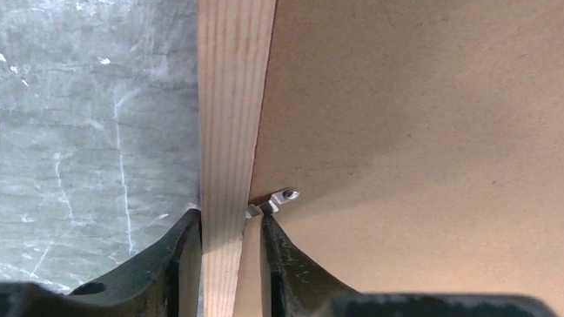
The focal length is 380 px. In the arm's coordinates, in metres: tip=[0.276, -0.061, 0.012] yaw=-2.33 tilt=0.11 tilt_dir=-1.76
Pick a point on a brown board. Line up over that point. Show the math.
Brown board: at (438, 135)
Going straight down, the gripper lands at: (233, 218)
Error right in the image ≈ 0.071 m
Error up in the image ≈ 0.037 m
Image right, in the arm's axes = (cos(yaw), sin(yaw)) = (cos(-2.33), sin(-2.33)) = (-0.688, -0.725)
Image up, in the arm's axes = (-sin(yaw), cos(yaw)) = (0.725, -0.688)
Move = error right · image right + error up · image up = 0.071 · (-0.688, -0.725) + 0.037 · (0.725, -0.688) = (-0.022, -0.077) m
Goal = tip + move = (0.276, -0.061) + (-0.022, -0.077) = (0.254, -0.138) m
Length of the move = √((-0.022)² + (-0.077)²) = 0.080 m
Lined up before moving (within 0.02 m)? 0.080 ≥ 0.02, so no
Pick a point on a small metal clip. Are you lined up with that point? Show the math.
Small metal clip: at (289, 193)
Going straight down, the gripper lands at: (233, 218)
Error right in the image ≈ 0.022 m
Error up in the image ≈ 0.010 m
Image right, in the arm's axes = (cos(yaw), sin(yaw)) = (cos(-2.33), sin(-2.33)) = (-0.688, -0.725)
Image up, in the arm's axes = (-sin(yaw), cos(yaw)) = (0.725, -0.688)
Move = error right · image right + error up · image up = 0.022 · (-0.688, -0.725) + 0.010 · (0.725, -0.688) = (-0.008, -0.023) m
Goal = tip + move = (0.276, -0.061) + (-0.008, -0.023) = (0.268, -0.084) m
Length of the move = √((-0.008)² + (-0.023)²) = 0.024 m
Lined up (within 0.02 m)? 0.024 ≥ 0.02, so no
